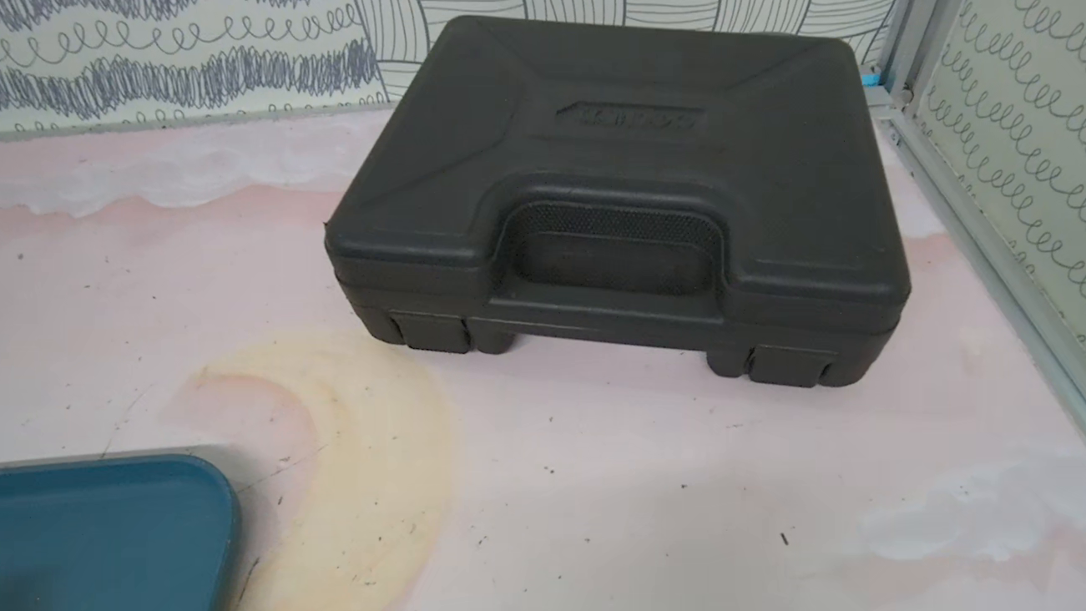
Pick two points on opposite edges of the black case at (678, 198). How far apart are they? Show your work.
True size ≈ 22.9 cm
Opposite edges: (361, 168), (897, 220)
Size in pixels = √((897 - 361)² + (220 - 168)²) = 539 px
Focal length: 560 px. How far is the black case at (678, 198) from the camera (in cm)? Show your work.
Depth = focal length · true size / size in pixels = 560 · 22.9 / 539 = 23.8 cm
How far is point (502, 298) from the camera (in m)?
0.232
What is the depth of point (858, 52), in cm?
45.3
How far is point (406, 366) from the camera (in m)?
0.265
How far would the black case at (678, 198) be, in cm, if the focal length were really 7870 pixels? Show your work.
Depth = focal length · true size / size in pixels = 7870 · 22.9 / 539 = 334.4 cm
